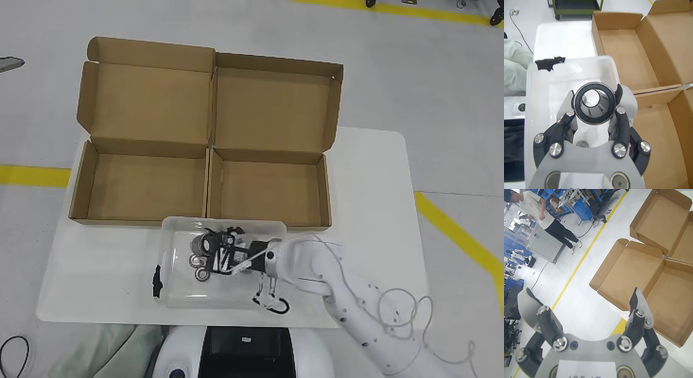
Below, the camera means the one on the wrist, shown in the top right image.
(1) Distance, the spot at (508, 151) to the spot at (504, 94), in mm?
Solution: 333 millimetres
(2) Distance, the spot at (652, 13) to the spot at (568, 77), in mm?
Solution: 417 millimetres
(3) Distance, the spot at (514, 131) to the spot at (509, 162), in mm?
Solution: 172 millimetres
